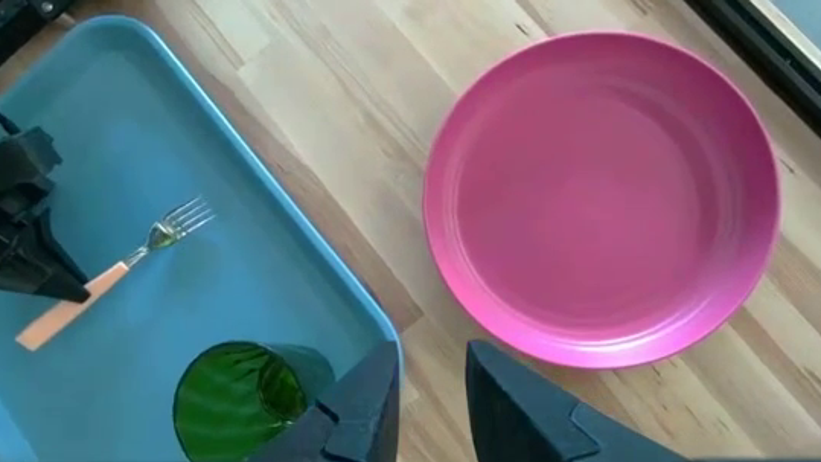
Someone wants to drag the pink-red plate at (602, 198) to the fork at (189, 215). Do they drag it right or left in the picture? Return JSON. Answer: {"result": "left"}
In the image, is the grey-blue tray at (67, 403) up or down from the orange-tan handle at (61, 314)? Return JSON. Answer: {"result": "down"}
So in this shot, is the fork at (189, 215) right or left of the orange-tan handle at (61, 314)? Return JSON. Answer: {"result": "right"}
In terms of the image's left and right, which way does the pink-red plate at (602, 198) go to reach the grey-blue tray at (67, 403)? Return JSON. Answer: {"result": "left"}
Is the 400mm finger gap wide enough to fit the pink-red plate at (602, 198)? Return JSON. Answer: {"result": true}
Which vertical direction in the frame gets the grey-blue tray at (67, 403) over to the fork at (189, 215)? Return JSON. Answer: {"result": "up"}
